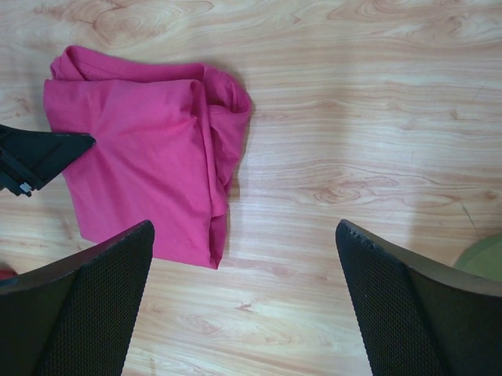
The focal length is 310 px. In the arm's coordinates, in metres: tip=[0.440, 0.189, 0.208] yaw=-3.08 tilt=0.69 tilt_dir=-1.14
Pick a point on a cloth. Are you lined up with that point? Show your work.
Cloth: pixel (168, 124)
Where the gripper would land if lowered straight down: (297, 167)
Offset right in the picture ≈ -0.127 m
Offset up in the picture ≈ 0.045 m
Picture right, in the arm's axes = (cos(yaw), sin(yaw)) = (cos(-3.08), sin(-3.08)) = (-0.998, -0.062)
Picture up, in the arm's axes = (-sin(yaw), cos(yaw)) = (0.062, -0.998)
Move = offset right · picture right + offset up · picture up = -0.127 · (-0.998, -0.062) + 0.045 · (0.062, -0.998) = (0.130, -0.037) m
New position = tip + move = (0.440, 0.189) + (0.130, -0.037) = (0.570, 0.152) m
Distance to move = √(0.130² + (-0.037)²) = 0.135 m
Lined up (within 0.02 m)? 0.135 ≥ 0.02, so no
